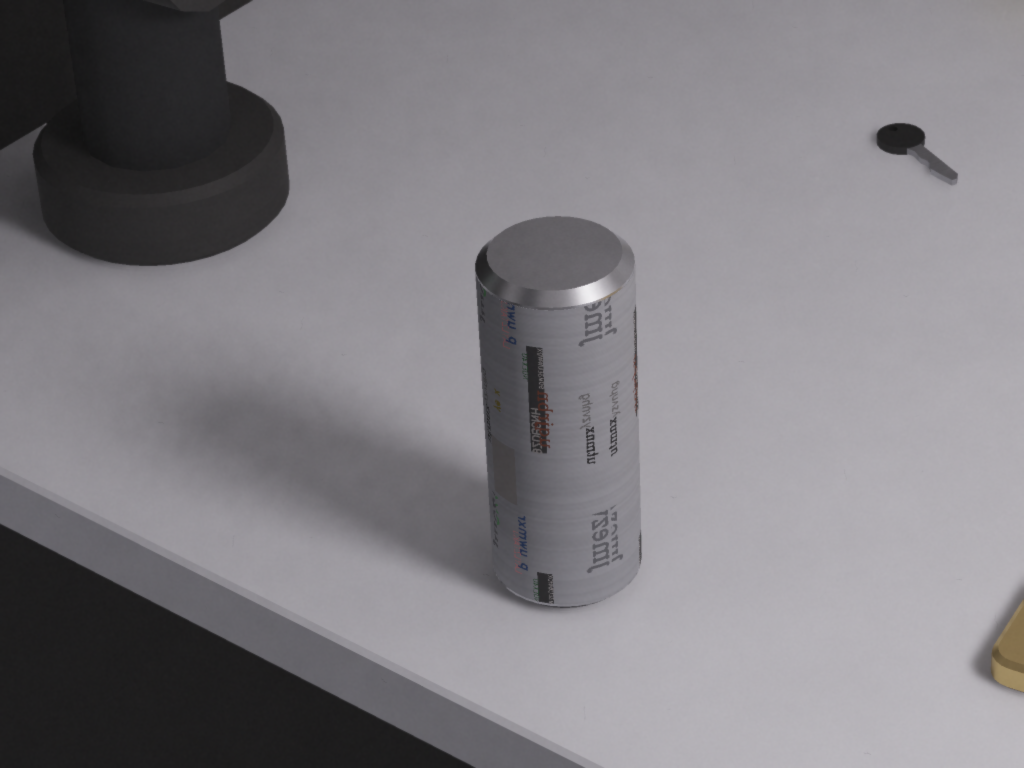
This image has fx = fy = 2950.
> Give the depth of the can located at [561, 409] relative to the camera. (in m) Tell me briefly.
Roughly 0.979 metres from the viewpoint.
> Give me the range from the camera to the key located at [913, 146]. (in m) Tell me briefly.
The key located at [913, 146] sits about 1.269 metres away.
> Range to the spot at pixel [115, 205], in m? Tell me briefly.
I'd say 1.205 metres.
